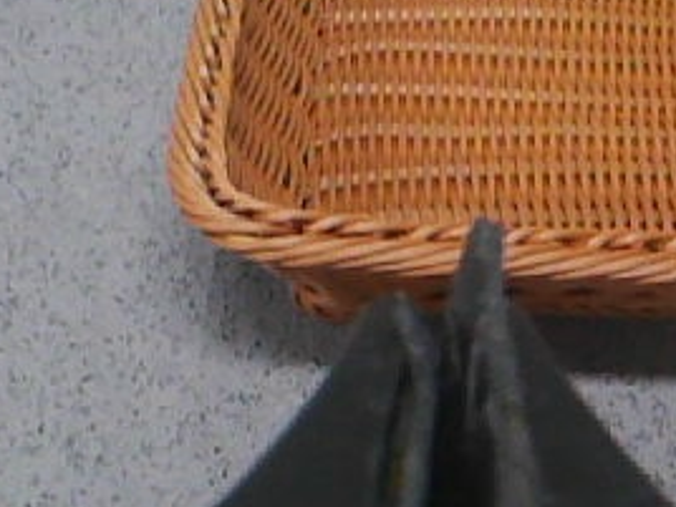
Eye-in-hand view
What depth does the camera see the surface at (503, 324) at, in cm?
Maybe 10.8 centimeters.
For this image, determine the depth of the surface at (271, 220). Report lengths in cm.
Maybe 32.1 centimeters.
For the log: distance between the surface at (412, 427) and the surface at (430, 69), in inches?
It's about 14.3 inches.
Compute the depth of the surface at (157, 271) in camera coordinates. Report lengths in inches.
Approximately 15.8 inches.
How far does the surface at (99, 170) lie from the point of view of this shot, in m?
Around 0.431 meters.
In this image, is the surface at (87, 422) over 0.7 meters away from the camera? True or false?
false
